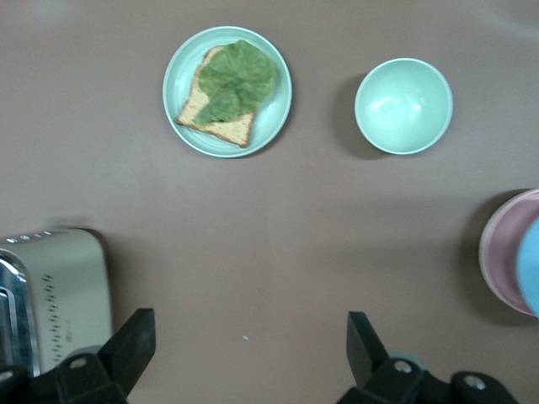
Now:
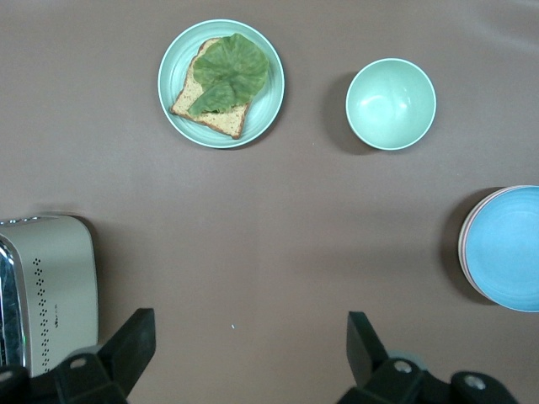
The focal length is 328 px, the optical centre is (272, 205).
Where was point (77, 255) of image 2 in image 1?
[88, 269]
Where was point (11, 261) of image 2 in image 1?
[22, 279]
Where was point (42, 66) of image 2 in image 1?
[51, 81]
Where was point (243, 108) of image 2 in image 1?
[250, 115]
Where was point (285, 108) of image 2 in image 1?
[293, 114]
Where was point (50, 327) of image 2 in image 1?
[62, 343]
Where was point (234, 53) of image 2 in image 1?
[239, 60]
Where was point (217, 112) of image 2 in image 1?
[223, 121]
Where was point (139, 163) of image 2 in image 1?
[147, 175]
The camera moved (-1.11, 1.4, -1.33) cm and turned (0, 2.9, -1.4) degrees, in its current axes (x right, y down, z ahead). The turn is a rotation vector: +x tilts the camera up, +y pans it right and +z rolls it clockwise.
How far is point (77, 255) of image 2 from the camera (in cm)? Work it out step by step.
Match in image 1: (88, 269)
Lens distortion: small
Corrected for the turn = (88, 269) rotated by (0, -2.9, 1.4) degrees = (64, 266)
Parallax in x = 64 − 77 = -13 px
Pixels from centre = 64 − 272 = -208 px
Depth = (focal length × move right − pixels from centre × move ahead) / parallax = (328 × (-1.11) − (-208) × (-1.33)) / (-13) = (-364.08 − 276.64) / (-13) = -640.72 / (-13) = 49.3 cm
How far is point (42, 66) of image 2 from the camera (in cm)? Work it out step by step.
Match in image 1: (51, 81)
Lens distortion: small
Corrected for the turn = (51, 81) rotated by (0, -2.9, 1.4) degrees = (29, 71)
Parallax in x = 29 − 42 = -13 px
Pixels from centre = 29 − 272 = -243 px
Depth = (focal length × move right − pixels from centre × move ahead) / parallax = (328 × (-1.11) − (-243) × (-1.33)) / (-13) = (-364.08 − 323.19) / (-13) = -687.27 / (-13) = 52.9 cm
